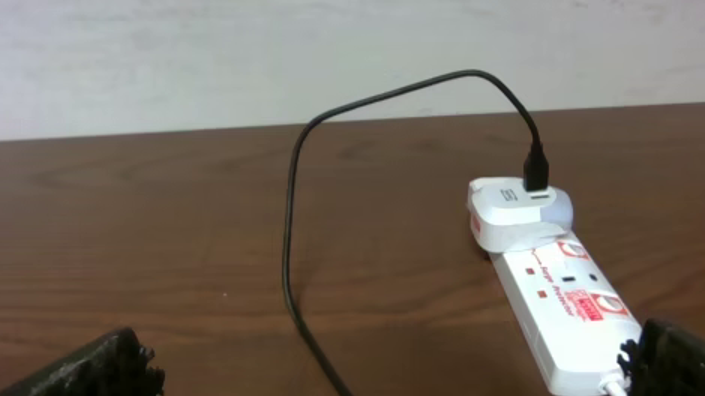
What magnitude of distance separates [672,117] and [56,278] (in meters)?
0.665

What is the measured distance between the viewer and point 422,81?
23.16 inches

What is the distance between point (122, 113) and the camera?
60.3 centimetres

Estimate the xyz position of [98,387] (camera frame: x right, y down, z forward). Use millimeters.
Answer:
(-41, 31, 81)

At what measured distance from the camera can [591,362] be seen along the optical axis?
0.834ft

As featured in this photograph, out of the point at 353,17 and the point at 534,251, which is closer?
the point at 534,251

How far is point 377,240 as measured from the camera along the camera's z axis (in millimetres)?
396

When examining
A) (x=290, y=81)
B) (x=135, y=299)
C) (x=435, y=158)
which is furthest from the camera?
(x=290, y=81)

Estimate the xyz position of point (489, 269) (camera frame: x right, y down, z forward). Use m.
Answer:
(0.102, 0.053, 0.356)

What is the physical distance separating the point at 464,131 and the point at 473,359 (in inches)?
13.09

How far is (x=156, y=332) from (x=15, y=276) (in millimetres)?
150

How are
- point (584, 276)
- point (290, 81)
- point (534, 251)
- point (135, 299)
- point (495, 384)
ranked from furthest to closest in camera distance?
point (290, 81) → point (135, 299) → point (534, 251) → point (584, 276) → point (495, 384)

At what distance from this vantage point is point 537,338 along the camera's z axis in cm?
27.7

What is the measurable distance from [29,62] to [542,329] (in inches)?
23.90

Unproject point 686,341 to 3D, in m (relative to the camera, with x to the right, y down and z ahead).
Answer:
(0.056, 0.024, 0.079)

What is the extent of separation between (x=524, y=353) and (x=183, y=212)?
31.7 cm

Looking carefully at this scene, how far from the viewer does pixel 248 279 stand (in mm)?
369

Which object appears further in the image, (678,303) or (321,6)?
(321,6)

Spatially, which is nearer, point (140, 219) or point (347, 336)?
point (347, 336)

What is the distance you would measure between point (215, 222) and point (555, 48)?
44.3 cm

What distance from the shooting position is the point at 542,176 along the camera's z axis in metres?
0.331

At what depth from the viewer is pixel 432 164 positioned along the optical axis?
50.1cm

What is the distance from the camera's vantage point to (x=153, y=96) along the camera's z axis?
0.592 meters
